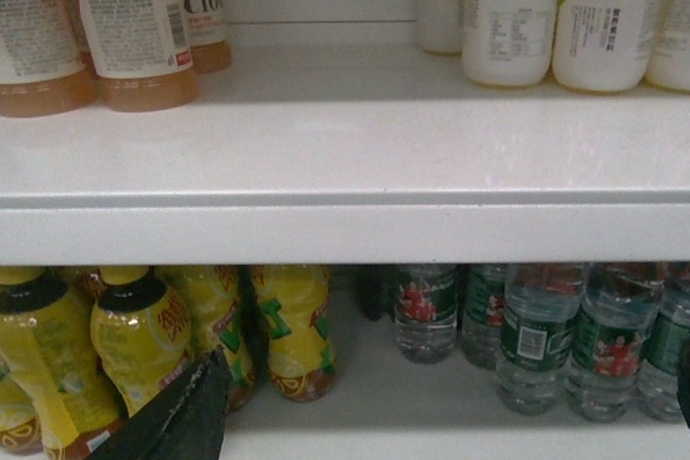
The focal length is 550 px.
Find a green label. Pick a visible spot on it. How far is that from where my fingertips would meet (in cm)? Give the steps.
Where the fingertips would meet: at (448, 374), depth ≈ 10.0 cm
Green label: at (532, 345), depth ≈ 46.7 cm
Forward = object depth - fingertip depth = 46.7 - 10.0 = 36.7 cm
Right of the fingertips ≈ 10.4 cm
Down from the fingertips ≈ 5.8 cm
Distance = √(forward² + right² + down²) = √(36.7² + 10.4² + 5.8²) = 38.6 cm
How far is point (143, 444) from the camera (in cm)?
7.2
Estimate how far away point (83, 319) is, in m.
0.399
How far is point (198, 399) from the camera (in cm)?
8.3
